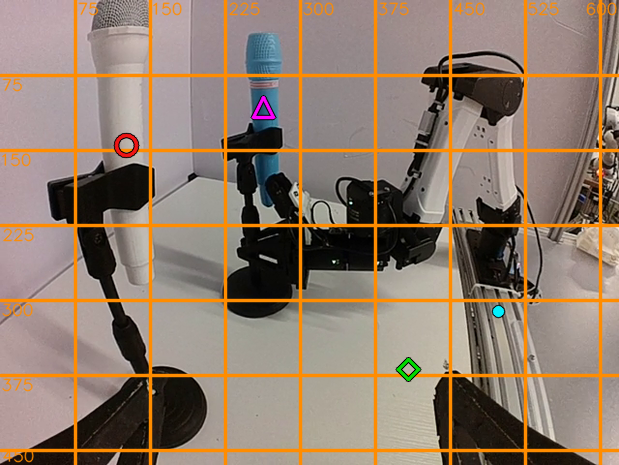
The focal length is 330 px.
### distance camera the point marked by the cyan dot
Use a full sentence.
The distance between the lens and the point marked by the cyan dot is 48.2 cm.

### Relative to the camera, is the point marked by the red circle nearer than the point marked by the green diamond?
yes

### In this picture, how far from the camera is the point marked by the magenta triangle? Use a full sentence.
The camera sees the point marked by the magenta triangle at a depth of 39.7 cm.

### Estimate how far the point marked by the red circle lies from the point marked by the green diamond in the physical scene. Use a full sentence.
The distance of the point marked by the green diamond from the point marked by the red circle is about 41.4 cm.

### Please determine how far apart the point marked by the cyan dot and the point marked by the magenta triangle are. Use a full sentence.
A straight line from the point marked by the cyan dot to the point marked by the magenta triangle would be 49.3 cm long.

